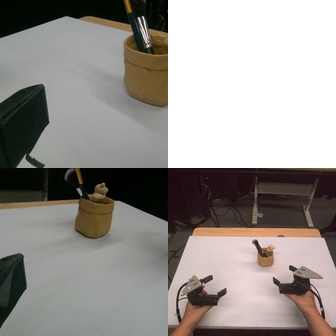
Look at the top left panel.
**Is it the spot at pixel <81, 159> or the spot at pixel <92, 17> that's farther from the camera?**
The spot at pixel <92, 17>, I'd say.

**Is it the pot near <153, 72> or the spot at pixel <30, 12> that's farther from the camera?**
The spot at pixel <30, 12>, I'd say.

**Is it the spot at pixel <5, 62> or the spot at pixel <33, 19> that's farther from the camera?**
The spot at pixel <33, 19>, I'd say.

**Is it the spot at pixel <166, 12> or the spot at pixel <74, 129> that's farther from the camera?**
The spot at pixel <166, 12>, I'd say.

